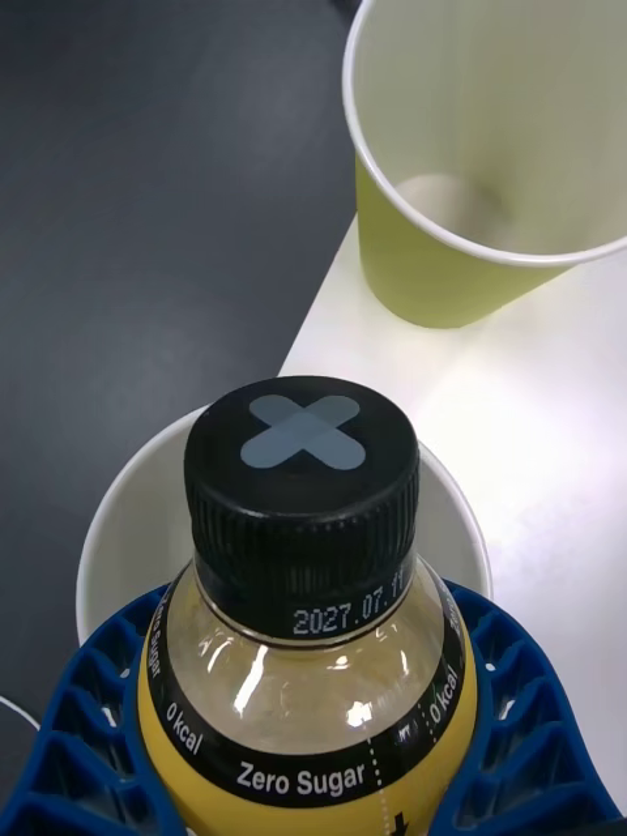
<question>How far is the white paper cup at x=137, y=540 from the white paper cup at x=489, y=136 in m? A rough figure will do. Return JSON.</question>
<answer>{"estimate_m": 0.43}</answer>
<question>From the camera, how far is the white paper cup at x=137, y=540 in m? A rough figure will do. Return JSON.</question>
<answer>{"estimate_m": 0.30}</answer>
